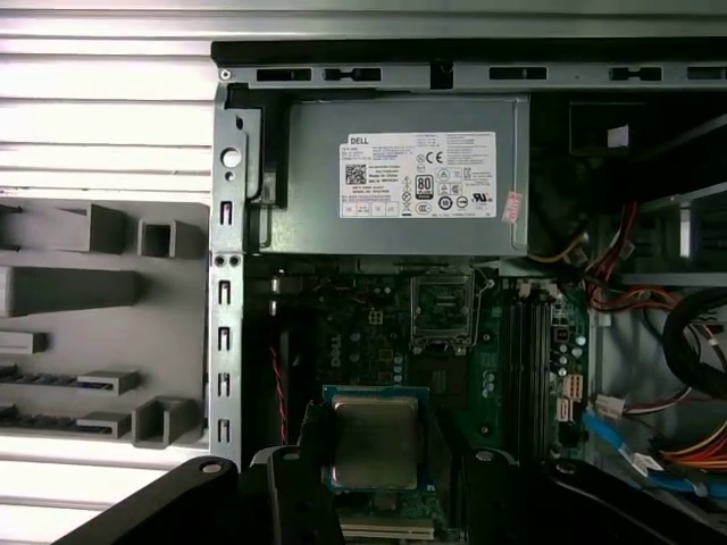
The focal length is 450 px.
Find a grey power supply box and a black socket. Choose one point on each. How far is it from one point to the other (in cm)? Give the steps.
Grey power supply box: pixel (399, 125), depth ≈ 22.4 cm
Black socket: pixel (441, 309), depth ≈ 36.3 cm
Difference across the image ≈ 11.0 cm
Depth difference = 36.3 - 22.4 = 13.9 cm
Straight-line distance = √(difference across the image² + depth difference²) = √(11.0² + 13.9²) = 17.7 cm
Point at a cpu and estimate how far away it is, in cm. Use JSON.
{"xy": [375, 439], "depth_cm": 15.4}
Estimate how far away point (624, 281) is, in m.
0.33
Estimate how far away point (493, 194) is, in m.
0.22
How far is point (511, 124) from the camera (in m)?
0.22
